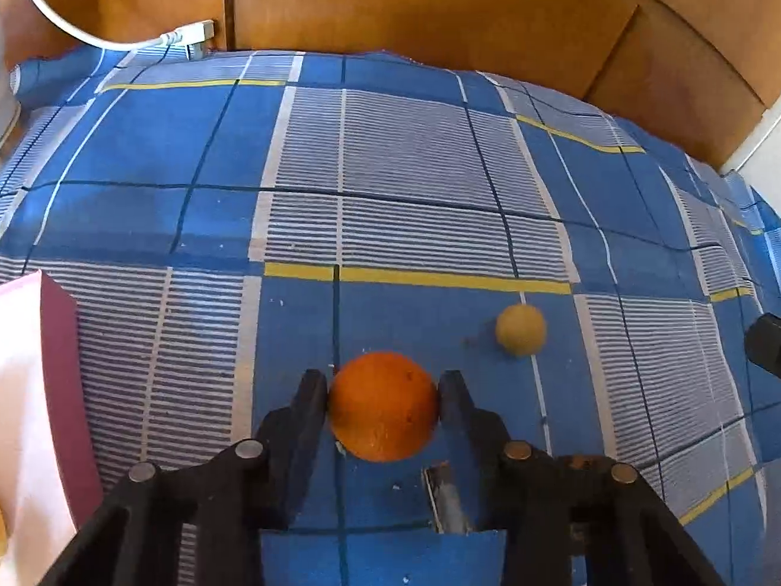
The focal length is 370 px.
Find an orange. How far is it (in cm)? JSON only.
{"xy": [382, 402], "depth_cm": 10.9}
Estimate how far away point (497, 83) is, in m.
0.288
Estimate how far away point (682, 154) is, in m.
0.357
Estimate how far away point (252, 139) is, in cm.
19.6
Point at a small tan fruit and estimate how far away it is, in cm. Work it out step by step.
Pixel: (520, 327)
Endpoints: (520, 303), (520, 356)
Size in pixels = 356 - 303 = 53 px
Physical size ≈ 2.4 cm
Depth = focal length * physical size / size in pixels = 370 * 2.4 / 53 = 16.8 cm
